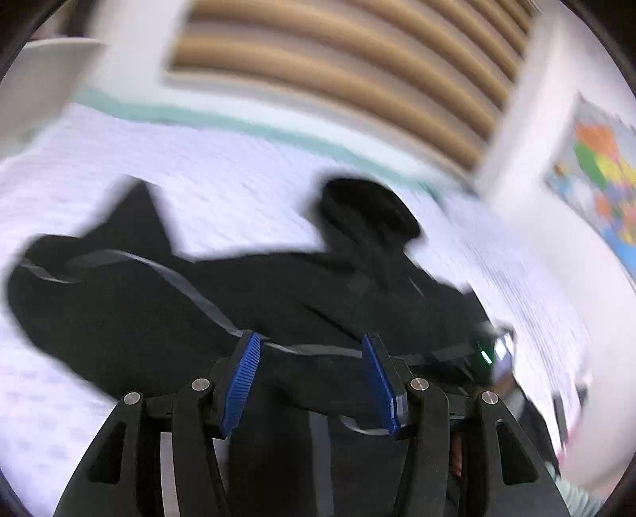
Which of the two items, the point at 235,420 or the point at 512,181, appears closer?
the point at 235,420

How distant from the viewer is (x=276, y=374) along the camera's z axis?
0.219 metres

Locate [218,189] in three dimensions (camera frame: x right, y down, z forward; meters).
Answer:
(-0.186, -0.161, 0.428)

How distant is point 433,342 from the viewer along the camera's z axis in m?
0.358

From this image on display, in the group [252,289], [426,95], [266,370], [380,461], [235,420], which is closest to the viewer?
[235,420]

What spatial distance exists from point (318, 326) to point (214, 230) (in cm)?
21.8

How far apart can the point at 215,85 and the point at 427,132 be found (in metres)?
0.785

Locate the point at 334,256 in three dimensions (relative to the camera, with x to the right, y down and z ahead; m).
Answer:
(0.033, -0.026, 0.396)

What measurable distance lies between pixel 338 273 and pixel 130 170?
470 millimetres

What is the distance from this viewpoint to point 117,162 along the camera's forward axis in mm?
366

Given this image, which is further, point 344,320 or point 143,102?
point 143,102

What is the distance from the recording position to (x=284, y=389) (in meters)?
0.200

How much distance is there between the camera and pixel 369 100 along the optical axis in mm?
664

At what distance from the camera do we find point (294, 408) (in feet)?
0.611

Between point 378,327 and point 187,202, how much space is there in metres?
0.376

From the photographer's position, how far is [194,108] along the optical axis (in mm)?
554

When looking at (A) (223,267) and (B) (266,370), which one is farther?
(A) (223,267)

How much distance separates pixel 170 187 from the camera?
0.381 meters

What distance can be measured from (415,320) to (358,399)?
0.762ft

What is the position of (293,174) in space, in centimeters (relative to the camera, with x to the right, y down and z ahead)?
(-5.0, -23.7, 55.8)

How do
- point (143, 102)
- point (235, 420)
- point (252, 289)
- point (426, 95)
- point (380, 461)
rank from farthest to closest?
point (426, 95) > point (143, 102) > point (252, 289) > point (380, 461) > point (235, 420)

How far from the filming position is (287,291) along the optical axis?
32.0 centimetres

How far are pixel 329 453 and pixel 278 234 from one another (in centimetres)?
33.5
